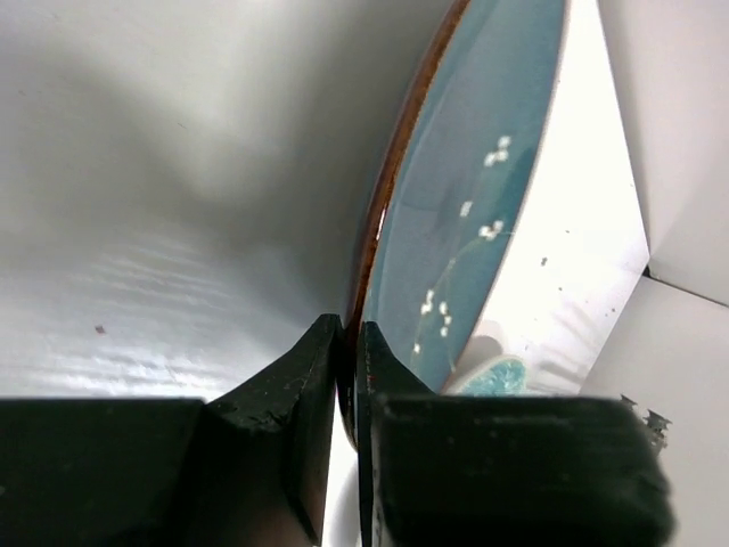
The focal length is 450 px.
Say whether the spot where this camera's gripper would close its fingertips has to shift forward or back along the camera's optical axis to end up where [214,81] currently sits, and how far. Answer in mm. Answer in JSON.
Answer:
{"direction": "back", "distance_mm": 19}

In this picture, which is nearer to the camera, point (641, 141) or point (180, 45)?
point (180, 45)

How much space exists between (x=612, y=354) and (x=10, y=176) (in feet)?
3.242

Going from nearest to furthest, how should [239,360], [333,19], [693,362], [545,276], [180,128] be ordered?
[180,128] → [333,19] → [239,360] → [545,276] → [693,362]

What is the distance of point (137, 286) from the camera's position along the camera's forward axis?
0.454 feet

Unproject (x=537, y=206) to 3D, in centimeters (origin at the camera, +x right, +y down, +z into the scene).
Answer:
(13.0, -5.3, 33.7)

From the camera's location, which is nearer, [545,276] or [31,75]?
[31,75]

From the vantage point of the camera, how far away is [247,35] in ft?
0.432

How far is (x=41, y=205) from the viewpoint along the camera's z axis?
0.367ft

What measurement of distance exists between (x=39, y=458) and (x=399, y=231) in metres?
0.174

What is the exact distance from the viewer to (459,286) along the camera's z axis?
0.261 meters

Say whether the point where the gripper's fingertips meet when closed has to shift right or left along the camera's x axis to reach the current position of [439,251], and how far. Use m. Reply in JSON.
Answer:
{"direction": "right", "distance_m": 0.045}

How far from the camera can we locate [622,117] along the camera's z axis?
404 millimetres

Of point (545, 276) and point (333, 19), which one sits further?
point (545, 276)

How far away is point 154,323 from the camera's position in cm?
14.8

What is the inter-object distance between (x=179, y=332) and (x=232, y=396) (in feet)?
0.277

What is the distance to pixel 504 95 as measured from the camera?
22.0 cm

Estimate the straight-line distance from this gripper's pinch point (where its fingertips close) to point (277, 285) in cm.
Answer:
4.4

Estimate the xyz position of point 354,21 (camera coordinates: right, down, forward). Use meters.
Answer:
(-0.003, -0.090, 0.156)

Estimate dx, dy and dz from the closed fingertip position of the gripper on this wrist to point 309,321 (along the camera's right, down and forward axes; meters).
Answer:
(-0.019, 0.003, 0.053)

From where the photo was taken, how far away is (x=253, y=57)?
0.136m

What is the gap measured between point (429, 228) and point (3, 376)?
0.170 meters

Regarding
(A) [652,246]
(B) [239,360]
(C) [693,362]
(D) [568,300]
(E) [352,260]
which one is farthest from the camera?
(C) [693,362]

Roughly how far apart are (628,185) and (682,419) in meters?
0.544

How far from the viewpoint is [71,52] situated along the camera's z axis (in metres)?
0.104

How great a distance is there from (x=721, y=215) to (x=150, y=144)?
599 millimetres

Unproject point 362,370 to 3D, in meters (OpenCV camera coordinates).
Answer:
(0.000, 0.020, 0.098)
